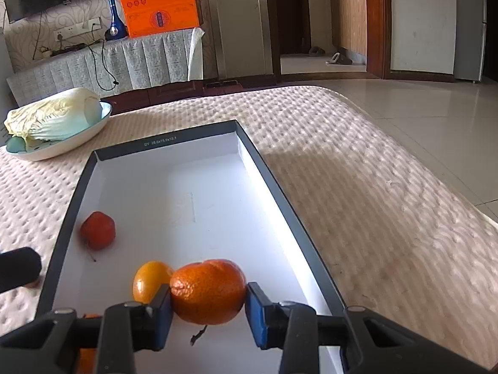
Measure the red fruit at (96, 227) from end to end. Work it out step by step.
True size ≈ 2.9 cm
Edge pixels: (88, 217), (109, 244)
Size in pixels = √((109 - 88)² + (244 - 217)²) = 34 px
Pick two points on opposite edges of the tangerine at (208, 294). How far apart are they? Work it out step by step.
True size ≈ 2.8 cm
Edge pixels: (204, 261), (213, 324)
Size in pixels = √((213 - 204)² + (324 - 261)²) = 64 px
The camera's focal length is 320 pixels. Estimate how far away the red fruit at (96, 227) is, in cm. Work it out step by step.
Distance from the camera = focal length · true size / size in pixels = 320 · 2.9 / 34 = 27.3 cm
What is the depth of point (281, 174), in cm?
32.6
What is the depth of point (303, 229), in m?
0.189
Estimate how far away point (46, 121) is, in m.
0.453
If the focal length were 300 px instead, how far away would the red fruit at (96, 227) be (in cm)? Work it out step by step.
Distance from the camera = focal length · true size / size in pixels = 300 · 2.9 / 34 = 25.6 cm
